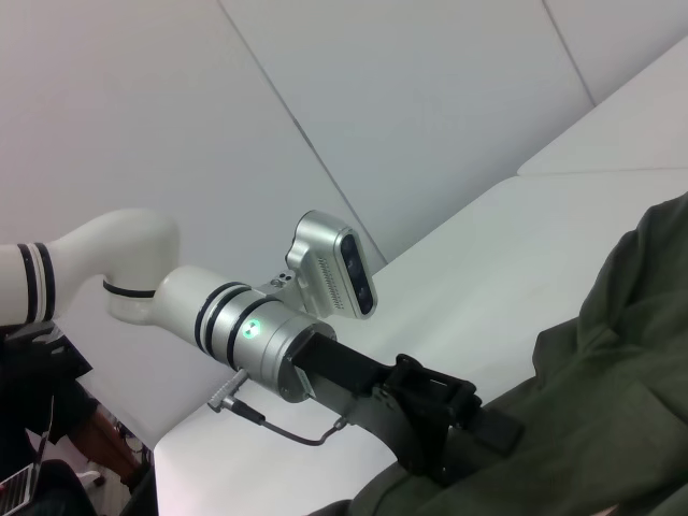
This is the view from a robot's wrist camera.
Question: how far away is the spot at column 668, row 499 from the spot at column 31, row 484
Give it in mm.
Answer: It comes to 2206 millimeters.

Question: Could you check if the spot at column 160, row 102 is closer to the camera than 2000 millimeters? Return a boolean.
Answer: true

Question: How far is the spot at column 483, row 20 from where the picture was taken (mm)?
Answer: About 968 millimeters.

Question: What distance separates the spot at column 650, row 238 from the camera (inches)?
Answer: 19.3 inches.

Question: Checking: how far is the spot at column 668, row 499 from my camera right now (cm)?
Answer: That's 28.4 centimeters.

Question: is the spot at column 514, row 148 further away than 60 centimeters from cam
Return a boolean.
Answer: true

